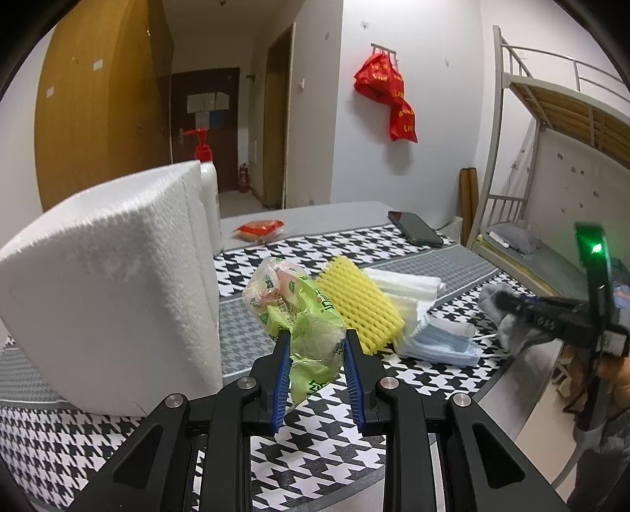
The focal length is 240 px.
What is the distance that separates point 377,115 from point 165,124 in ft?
9.333

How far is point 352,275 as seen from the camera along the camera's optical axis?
0.831ft

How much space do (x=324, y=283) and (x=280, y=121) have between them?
2684mm

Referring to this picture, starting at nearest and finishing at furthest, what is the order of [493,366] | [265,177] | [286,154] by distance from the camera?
[493,366] → [286,154] → [265,177]

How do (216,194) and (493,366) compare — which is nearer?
(493,366)

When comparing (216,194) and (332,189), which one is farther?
(332,189)

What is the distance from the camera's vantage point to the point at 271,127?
7.676 feet

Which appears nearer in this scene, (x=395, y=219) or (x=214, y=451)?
(x=214, y=451)

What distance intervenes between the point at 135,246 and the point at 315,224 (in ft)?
1.392

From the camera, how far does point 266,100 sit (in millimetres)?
2161

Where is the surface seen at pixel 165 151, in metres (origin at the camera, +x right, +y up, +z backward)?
(-2.003, 1.630, -2.443)

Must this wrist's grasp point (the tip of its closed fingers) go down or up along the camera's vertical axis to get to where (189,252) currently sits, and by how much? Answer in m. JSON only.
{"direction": "up", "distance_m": 0.049}

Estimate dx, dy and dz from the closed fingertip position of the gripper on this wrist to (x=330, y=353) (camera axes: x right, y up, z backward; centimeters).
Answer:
(0.6, -0.3, 2.0)

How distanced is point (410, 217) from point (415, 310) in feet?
1.280

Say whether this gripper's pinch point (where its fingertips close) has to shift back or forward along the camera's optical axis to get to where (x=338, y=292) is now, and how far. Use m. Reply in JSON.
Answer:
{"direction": "forward", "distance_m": 0.121}

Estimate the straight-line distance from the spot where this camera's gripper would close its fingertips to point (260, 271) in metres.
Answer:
0.050

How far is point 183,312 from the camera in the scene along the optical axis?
0.365ft

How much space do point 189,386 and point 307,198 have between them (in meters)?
1.737

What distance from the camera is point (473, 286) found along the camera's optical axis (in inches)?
13.04

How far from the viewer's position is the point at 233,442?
0.167 feet

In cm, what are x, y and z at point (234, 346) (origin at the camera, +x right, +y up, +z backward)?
(-8.2, -7.1, -22.3)

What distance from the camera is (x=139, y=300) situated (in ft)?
0.298

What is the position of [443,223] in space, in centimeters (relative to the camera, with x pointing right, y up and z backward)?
(121.7, 48.3, -206.8)

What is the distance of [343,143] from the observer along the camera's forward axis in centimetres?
127.4

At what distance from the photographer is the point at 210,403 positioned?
2.73 inches

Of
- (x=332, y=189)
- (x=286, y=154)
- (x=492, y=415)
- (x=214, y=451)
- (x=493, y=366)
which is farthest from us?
(x=286, y=154)

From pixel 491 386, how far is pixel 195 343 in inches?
10.49
